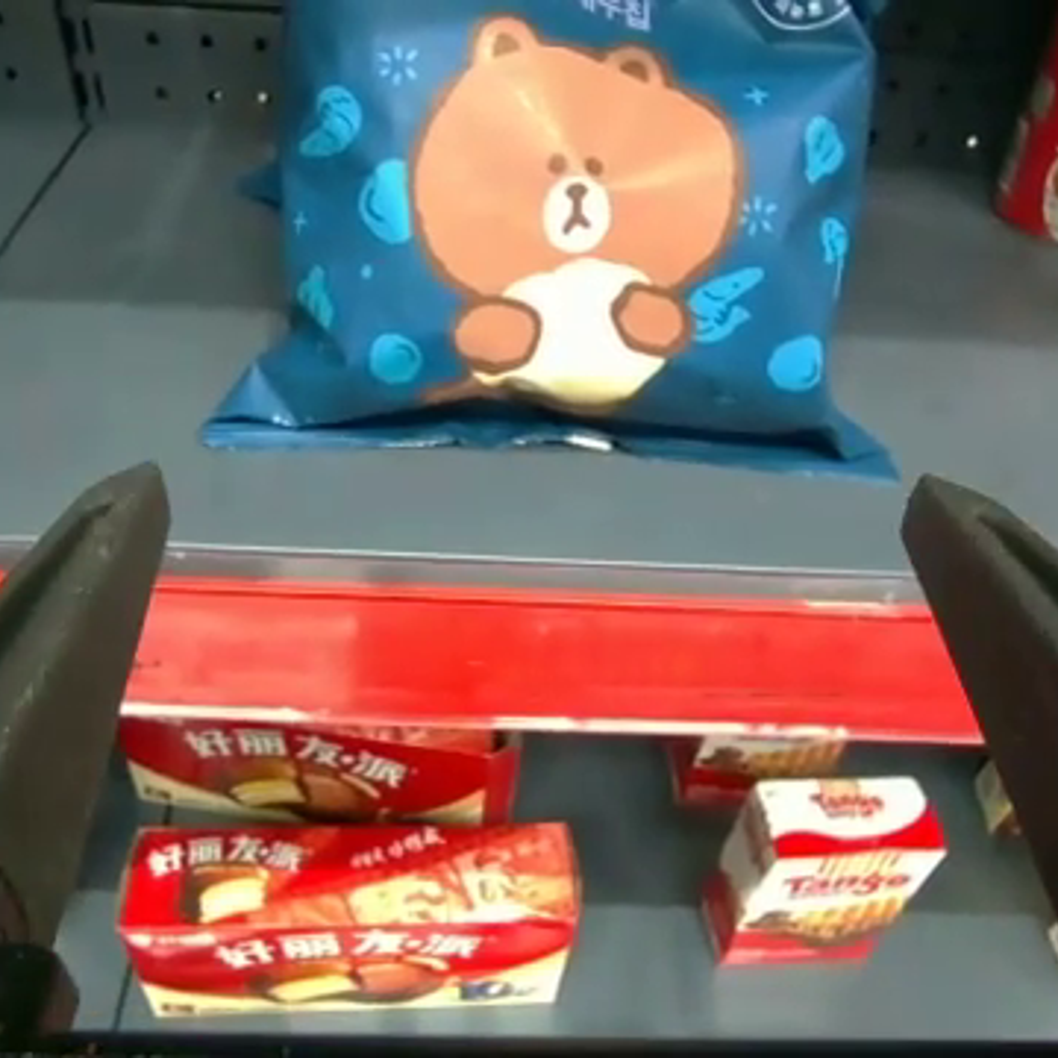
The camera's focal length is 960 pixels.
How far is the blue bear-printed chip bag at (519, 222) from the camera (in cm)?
27.4
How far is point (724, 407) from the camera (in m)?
0.280
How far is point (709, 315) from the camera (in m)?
0.266
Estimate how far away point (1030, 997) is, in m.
0.606
